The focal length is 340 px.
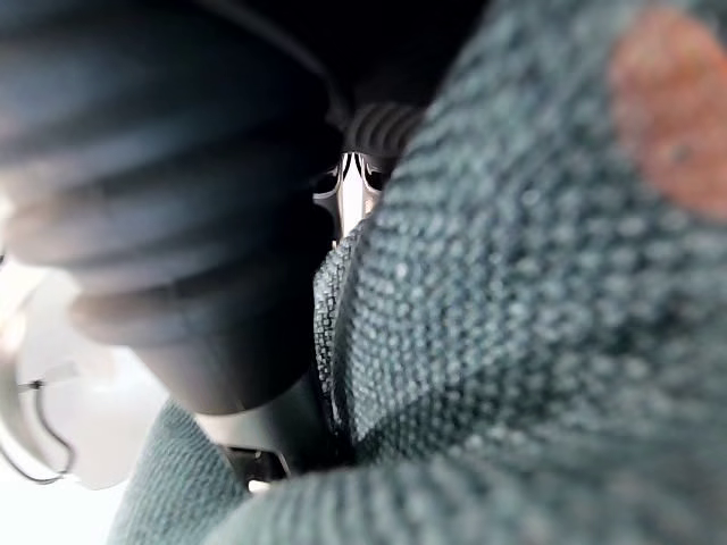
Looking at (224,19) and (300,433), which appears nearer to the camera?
(224,19)

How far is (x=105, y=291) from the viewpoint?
0.054 m

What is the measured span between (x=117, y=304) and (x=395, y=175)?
0.173 ft

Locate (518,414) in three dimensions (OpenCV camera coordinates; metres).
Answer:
(0.025, 0.020, 0.054)

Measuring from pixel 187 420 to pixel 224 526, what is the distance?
2.6 centimetres

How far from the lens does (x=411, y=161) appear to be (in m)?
0.062

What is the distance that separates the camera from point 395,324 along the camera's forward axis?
0.221 feet

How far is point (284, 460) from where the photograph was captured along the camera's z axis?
0.251 ft

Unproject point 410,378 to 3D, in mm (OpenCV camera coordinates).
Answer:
(11, 18, 66)

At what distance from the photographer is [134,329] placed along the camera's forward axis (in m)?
0.055

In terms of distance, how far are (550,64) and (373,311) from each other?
0.048 m

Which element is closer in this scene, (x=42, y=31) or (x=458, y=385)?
(x=42, y=31)

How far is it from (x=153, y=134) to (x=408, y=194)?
0.040m

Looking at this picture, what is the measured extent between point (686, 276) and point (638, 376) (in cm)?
1.4

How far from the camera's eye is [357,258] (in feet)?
0.246

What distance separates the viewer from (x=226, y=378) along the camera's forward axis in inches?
2.50

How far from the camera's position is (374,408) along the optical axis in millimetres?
73

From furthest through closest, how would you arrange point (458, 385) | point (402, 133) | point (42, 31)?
point (402, 133), point (458, 385), point (42, 31)

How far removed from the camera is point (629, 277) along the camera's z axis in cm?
4.5

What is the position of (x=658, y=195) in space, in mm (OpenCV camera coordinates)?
(38, -11, 43)

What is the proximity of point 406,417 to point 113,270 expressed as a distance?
5.6 cm

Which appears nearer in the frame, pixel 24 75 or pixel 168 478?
pixel 24 75

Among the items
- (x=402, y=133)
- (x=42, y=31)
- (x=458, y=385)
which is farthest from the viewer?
(x=402, y=133)
